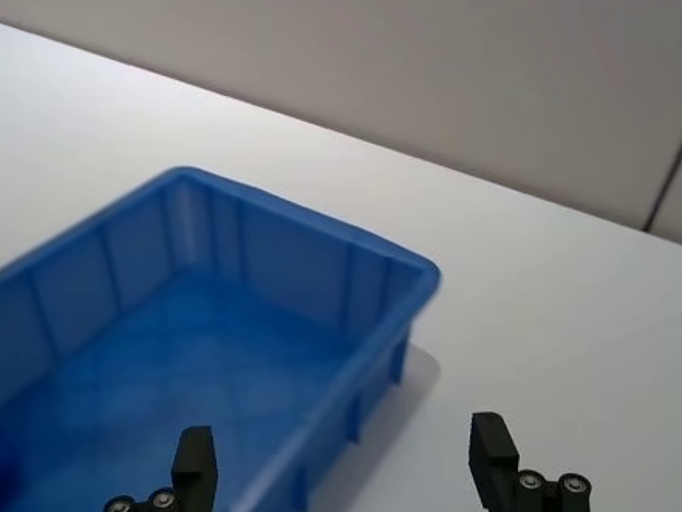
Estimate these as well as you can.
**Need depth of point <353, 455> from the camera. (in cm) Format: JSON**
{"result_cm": 29.6}

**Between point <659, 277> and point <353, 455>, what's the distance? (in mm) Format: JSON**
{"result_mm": 263}

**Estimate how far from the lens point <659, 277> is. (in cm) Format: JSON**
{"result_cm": 42.5}

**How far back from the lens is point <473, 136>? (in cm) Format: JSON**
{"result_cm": 51.6}

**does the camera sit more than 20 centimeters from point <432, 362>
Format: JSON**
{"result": true}

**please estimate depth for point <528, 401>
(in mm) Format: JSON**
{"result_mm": 334}

